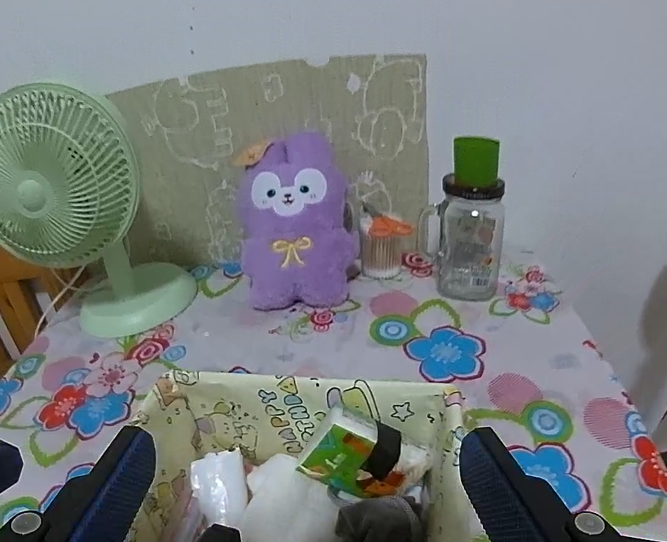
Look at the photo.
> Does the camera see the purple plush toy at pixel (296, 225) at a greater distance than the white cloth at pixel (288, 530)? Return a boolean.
True
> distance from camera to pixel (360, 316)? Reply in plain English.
Seen from the camera, pixel (360, 316) lies at a depth of 48.8 cm.
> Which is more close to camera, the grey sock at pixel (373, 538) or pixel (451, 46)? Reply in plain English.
Of the grey sock at pixel (373, 538) and pixel (451, 46), nearest the camera position is the grey sock at pixel (373, 538).
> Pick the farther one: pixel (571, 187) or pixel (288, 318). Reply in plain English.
Of pixel (571, 187) and pixel (288, 318), the one farther from the camera is pixel (571, 187).
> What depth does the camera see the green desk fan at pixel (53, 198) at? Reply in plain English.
Looking through the camera, the green desk fan at pixel (53, 198) is about 35.9 cm away.
